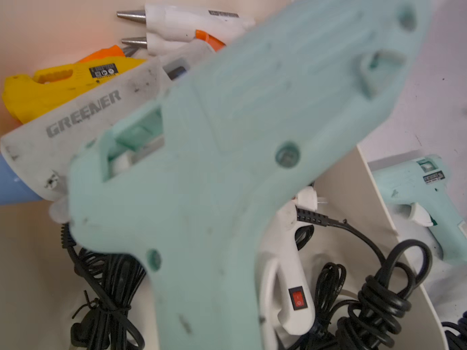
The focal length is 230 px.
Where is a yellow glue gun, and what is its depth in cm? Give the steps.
Location: (54, 88)
Edges: (5, 105), (122, 50)
Size in pixels = sqrt((122 - 5)^2 + (105 - 50)^2) = 129 px
Real size: about 9.6 cm
Distance = focal length * real size / size in pixels = 230 * 9.6 / 129 = 17.1 cm
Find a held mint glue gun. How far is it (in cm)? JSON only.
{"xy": [219, 157], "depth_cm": 5.6}
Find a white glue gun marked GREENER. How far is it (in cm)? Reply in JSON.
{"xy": [83, 118], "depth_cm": 12.1}
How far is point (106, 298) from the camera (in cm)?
15.3
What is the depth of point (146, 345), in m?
0.182
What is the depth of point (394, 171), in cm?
24.6
